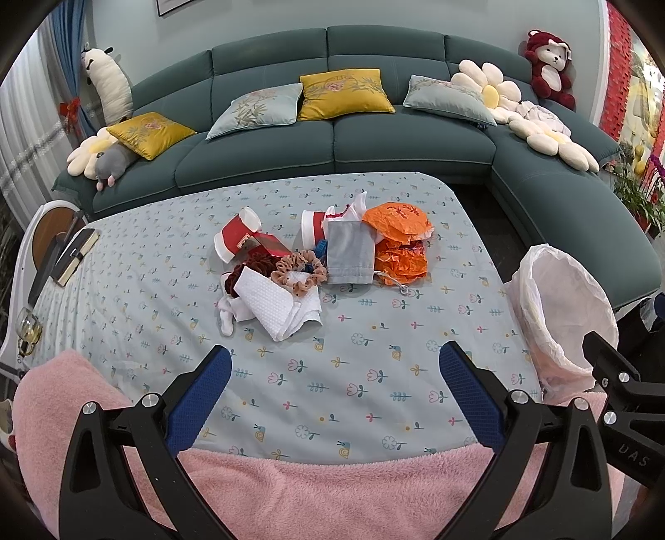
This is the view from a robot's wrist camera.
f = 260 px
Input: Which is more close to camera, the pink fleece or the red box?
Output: The pink fleece
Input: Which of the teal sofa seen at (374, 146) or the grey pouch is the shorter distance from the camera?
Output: The grey pouch
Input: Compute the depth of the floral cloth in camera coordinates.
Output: 285 millimetres
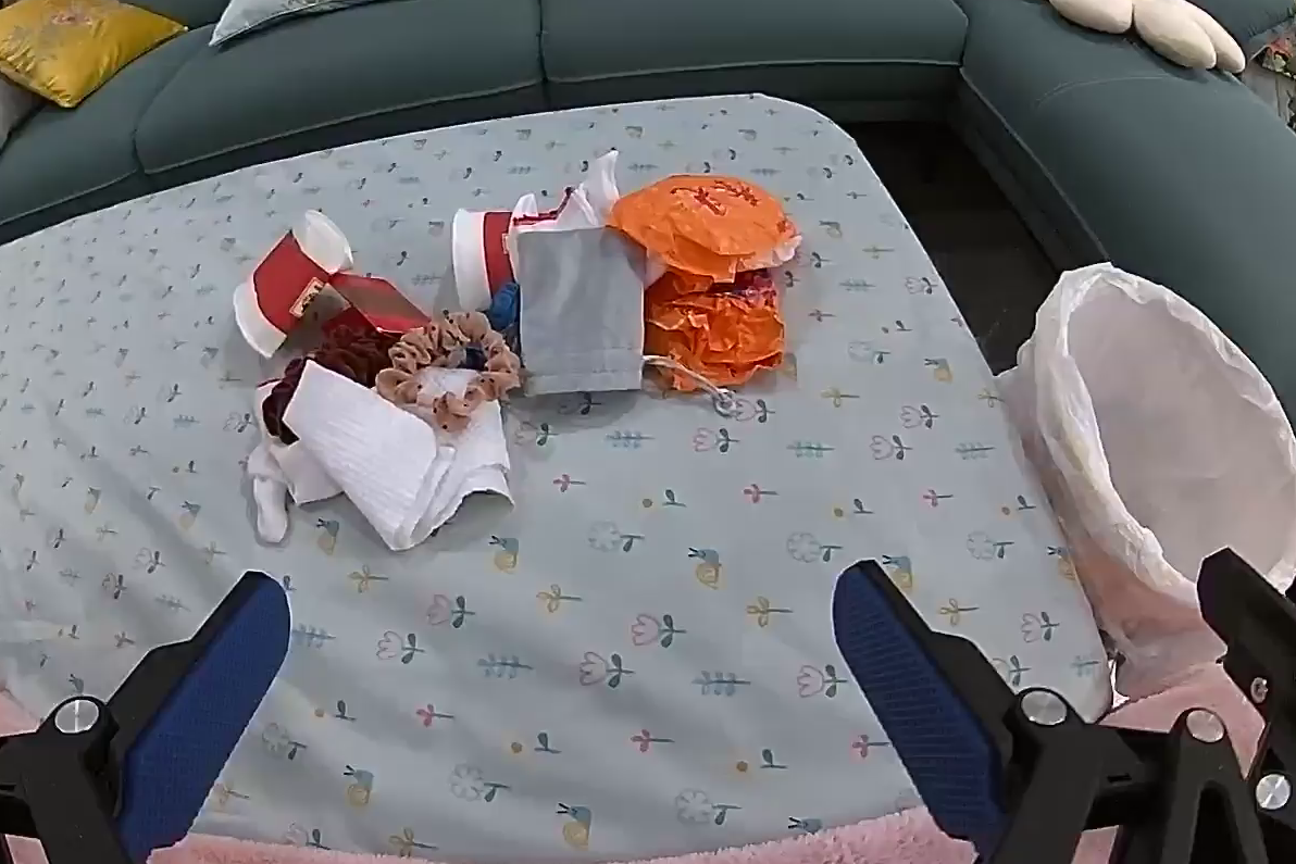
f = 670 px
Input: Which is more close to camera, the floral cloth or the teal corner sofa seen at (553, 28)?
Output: The floral cloth
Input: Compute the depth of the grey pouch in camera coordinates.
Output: 369 millimetres
